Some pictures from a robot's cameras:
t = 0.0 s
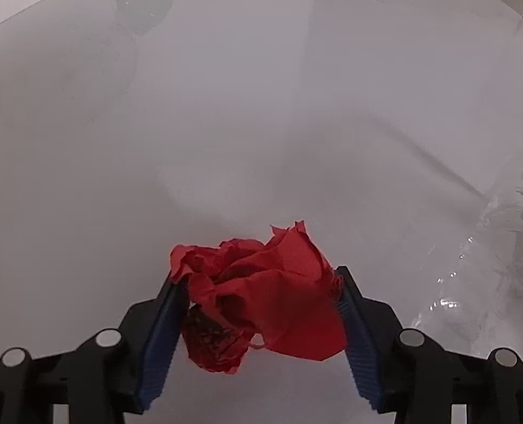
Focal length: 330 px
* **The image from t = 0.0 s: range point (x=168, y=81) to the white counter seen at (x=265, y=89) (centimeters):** 6.5
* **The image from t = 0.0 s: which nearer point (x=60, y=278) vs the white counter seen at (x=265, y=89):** point (x=60, y=278)
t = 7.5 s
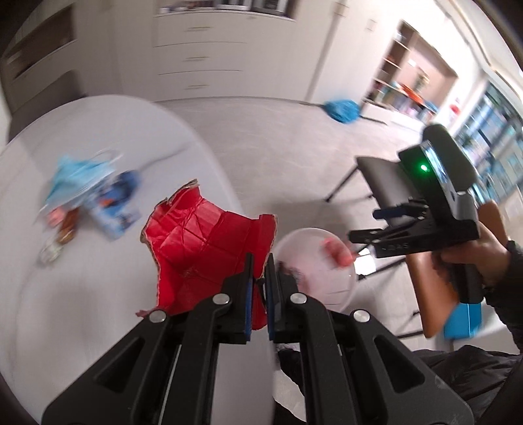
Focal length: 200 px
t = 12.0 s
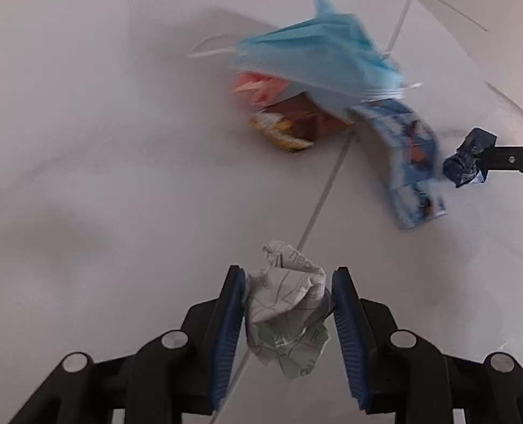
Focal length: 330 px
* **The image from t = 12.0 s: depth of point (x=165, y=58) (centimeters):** 24.8
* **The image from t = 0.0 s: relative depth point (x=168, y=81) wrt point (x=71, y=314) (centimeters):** 7.5
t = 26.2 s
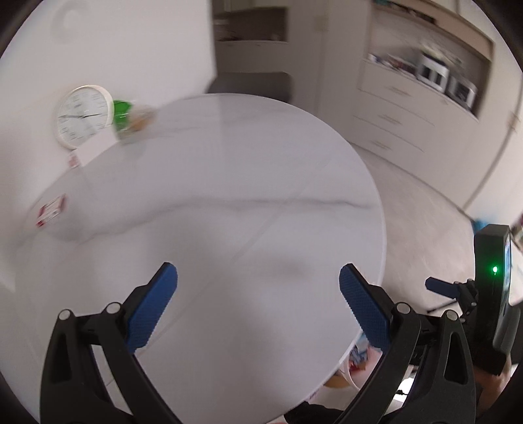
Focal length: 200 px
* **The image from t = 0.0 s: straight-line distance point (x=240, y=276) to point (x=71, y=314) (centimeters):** 8.7
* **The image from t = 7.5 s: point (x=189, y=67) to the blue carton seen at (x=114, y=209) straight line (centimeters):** 180.7
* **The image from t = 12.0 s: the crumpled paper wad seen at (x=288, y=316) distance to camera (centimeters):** 10.6
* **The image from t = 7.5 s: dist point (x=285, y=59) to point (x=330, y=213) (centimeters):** 150.7
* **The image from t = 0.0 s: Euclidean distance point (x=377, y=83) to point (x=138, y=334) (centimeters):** 22.3
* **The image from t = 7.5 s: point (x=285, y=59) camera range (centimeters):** 149.0
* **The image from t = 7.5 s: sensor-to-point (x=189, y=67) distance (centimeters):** 138.8
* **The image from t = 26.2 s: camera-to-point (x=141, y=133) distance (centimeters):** 64.6
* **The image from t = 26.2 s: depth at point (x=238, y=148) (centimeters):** 53.6
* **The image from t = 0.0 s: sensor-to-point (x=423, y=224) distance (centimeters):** 16.5
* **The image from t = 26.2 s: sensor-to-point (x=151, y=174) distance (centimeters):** 48.0
